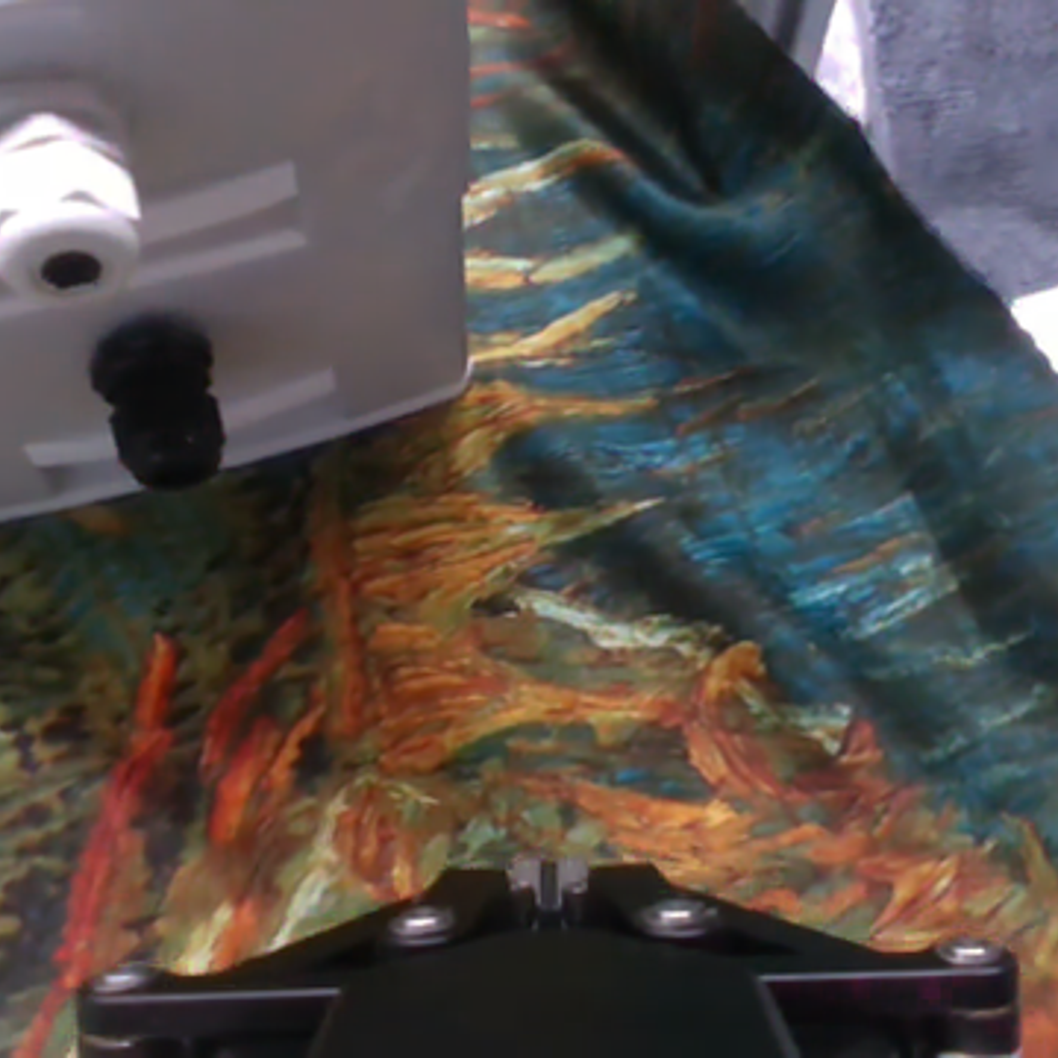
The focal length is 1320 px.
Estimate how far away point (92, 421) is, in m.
0.353
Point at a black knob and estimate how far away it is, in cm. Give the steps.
Location: (148, 371)
Edge pixels: (144, 317), (169, 489)
Size in pixels = √((169 - 144)² + (489 - 317)²) = 174 px
Physical size ≈ 4.2 cm
Depth = focal length · physical size / size in pixels = 1320 · 4.2 / 174 = 31.9 cm
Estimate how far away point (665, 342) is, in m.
0.424
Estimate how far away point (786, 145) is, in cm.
40.8
